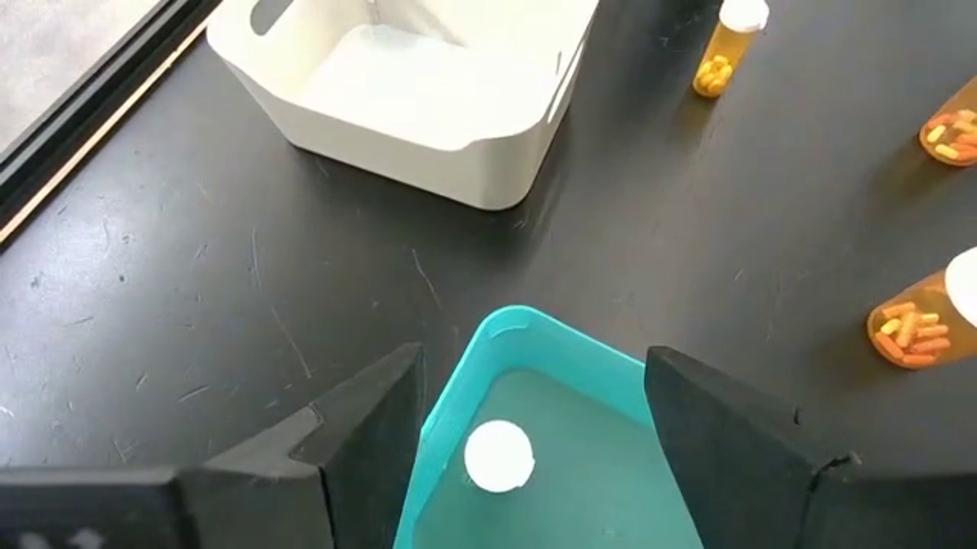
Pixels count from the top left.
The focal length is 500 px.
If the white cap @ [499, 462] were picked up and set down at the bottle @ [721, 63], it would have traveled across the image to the right.
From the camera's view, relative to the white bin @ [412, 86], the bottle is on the right.
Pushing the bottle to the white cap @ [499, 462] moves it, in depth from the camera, closer
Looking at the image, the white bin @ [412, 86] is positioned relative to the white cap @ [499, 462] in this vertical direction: up.
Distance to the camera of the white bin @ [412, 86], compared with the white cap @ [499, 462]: farther.
